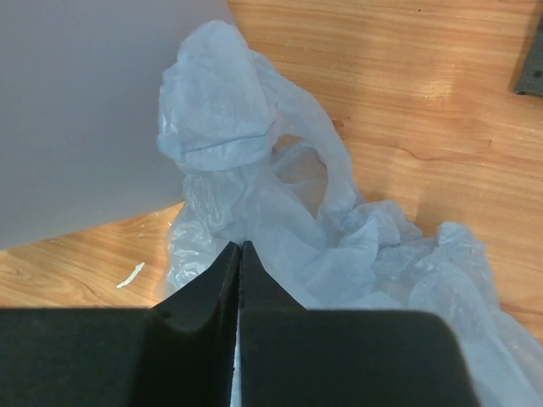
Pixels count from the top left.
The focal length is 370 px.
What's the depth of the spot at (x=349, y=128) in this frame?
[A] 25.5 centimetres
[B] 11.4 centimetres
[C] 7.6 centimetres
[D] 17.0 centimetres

[A] 25.5 centimetres

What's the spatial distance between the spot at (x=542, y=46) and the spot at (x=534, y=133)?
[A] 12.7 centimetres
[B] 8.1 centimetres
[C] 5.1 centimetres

[C] 5.1 centimetres

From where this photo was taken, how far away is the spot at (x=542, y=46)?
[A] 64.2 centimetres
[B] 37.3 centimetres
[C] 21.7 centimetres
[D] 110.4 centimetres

[C] 21.7 centimetres

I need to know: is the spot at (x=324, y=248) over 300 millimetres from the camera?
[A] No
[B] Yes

[A] No

